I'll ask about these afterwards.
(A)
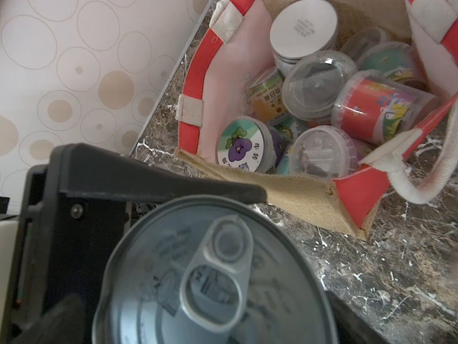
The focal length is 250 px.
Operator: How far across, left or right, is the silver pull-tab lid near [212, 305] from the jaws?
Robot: 4 millimetres to the right
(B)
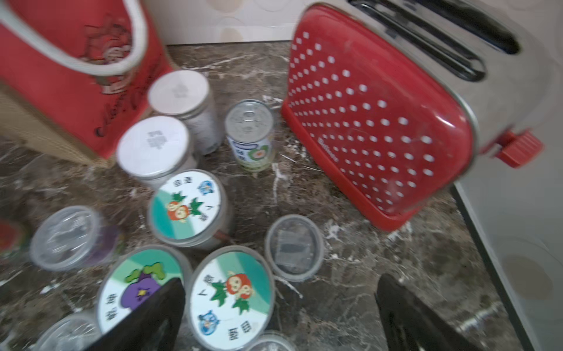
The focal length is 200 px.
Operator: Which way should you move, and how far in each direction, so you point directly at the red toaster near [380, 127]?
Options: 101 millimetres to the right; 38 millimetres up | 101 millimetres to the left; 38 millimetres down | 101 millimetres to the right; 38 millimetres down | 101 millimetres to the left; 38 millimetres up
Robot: 101 millimetres to the right; 38 millimetres up
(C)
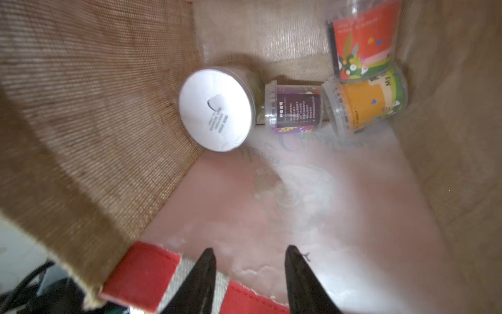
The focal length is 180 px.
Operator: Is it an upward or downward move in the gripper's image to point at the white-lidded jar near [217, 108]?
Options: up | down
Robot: up
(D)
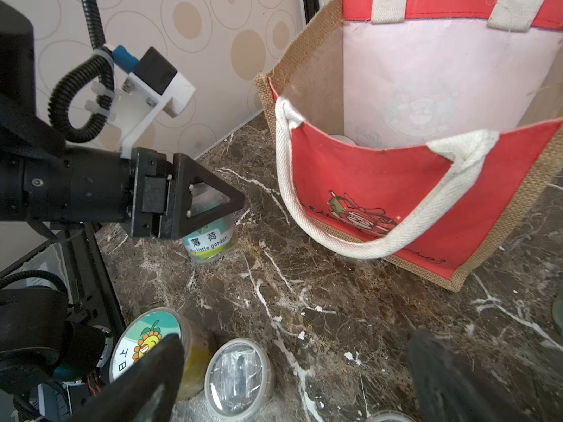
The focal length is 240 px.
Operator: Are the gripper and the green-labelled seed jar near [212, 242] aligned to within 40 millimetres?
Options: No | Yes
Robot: No
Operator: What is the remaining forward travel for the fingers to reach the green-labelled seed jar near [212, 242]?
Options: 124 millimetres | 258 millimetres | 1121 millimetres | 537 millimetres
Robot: 124 millimetres
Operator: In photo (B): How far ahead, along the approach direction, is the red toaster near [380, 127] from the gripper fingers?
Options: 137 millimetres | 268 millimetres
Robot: 137 millimetres
